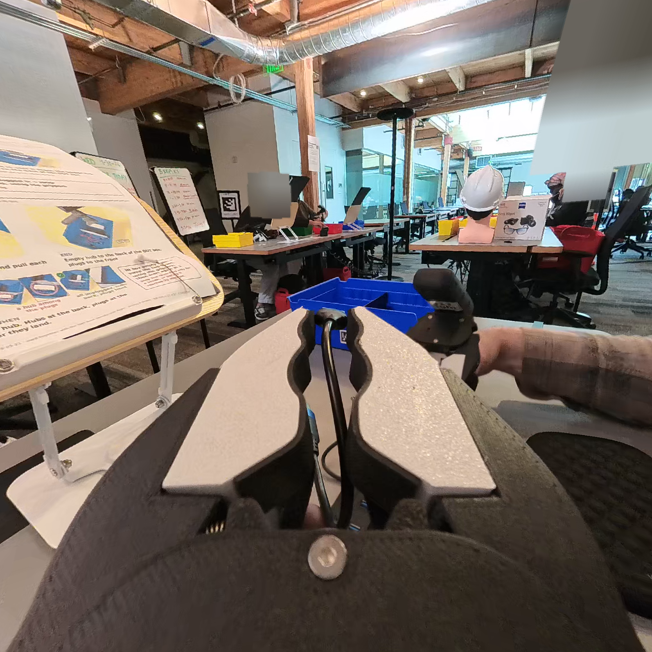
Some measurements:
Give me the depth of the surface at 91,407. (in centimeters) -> That's 50.8cm.
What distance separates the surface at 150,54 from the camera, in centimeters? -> 423.8cm from the camera.
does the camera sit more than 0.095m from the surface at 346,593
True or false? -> false
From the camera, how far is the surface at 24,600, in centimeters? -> It's roughly 24.6cm from the lens.
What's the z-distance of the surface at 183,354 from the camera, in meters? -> About 2.473m.
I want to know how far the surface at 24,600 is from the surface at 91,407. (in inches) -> Straight line: 12.1in.
